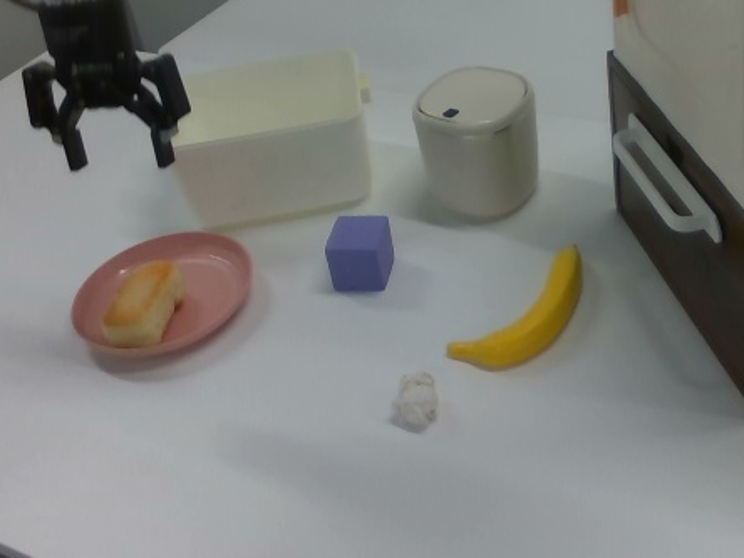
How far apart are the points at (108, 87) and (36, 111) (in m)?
0.088
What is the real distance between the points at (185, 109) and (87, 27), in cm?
11.3
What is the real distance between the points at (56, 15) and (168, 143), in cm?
14.9
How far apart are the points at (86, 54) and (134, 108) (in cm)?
6.4
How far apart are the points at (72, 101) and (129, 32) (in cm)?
8.4
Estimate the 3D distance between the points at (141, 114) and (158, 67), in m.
0.051
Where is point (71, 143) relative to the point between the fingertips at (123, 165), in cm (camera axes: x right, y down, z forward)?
-4.7, -2.1, -0.6
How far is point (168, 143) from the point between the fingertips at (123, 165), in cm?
6.1
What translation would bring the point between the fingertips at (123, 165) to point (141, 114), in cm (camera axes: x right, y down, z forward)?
3.0, -4.6, -3.9
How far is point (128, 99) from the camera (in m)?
0.922
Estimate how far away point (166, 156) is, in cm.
94.8
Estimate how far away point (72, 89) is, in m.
0.927
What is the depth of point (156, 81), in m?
0.914
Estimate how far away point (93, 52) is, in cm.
89.5
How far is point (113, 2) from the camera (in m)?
0.899
